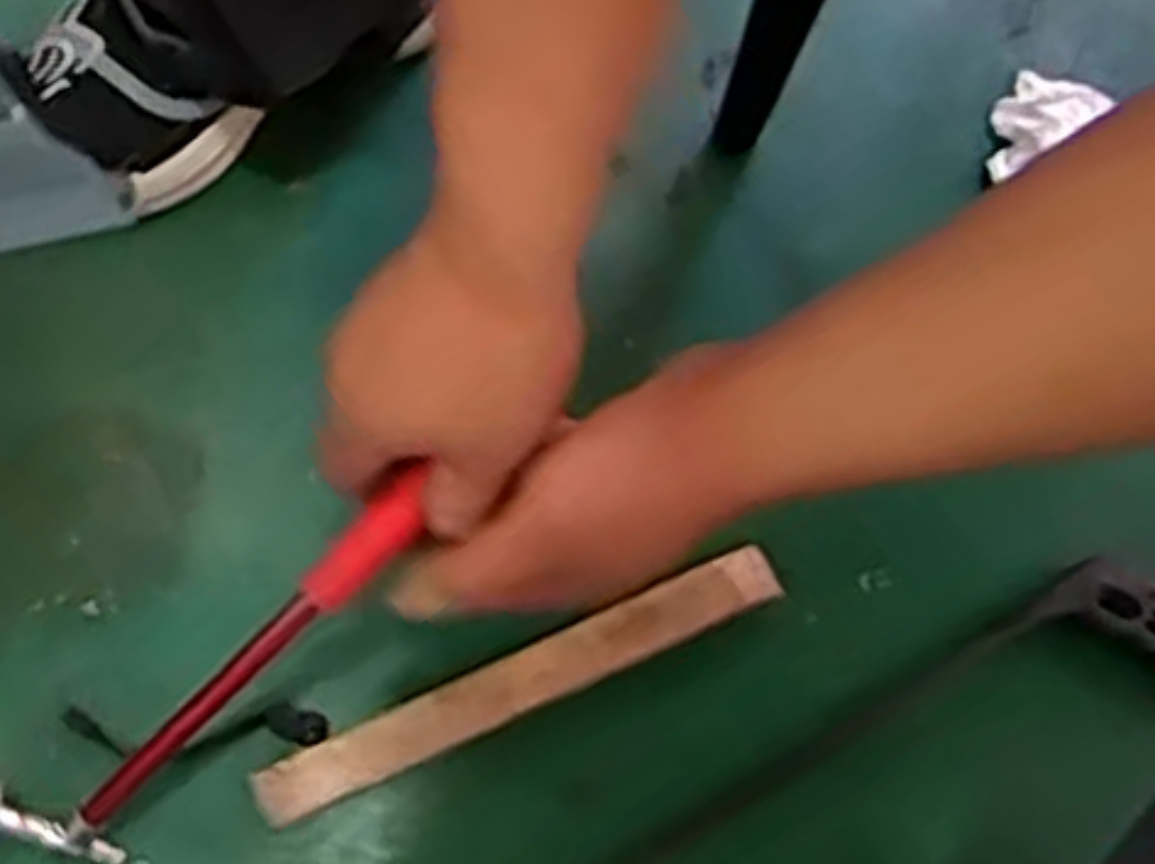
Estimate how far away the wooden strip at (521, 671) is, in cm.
72.7
